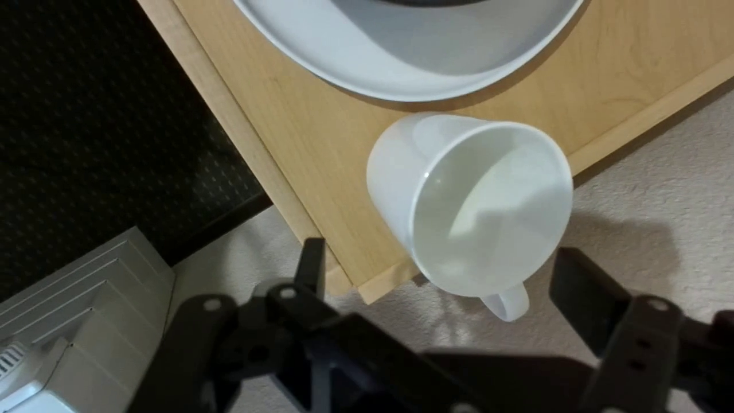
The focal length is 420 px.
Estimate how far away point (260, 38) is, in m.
0.247
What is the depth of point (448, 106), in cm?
29.1
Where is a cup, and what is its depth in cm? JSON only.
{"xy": [395, 167], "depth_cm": 23.0}
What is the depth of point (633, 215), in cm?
46.4
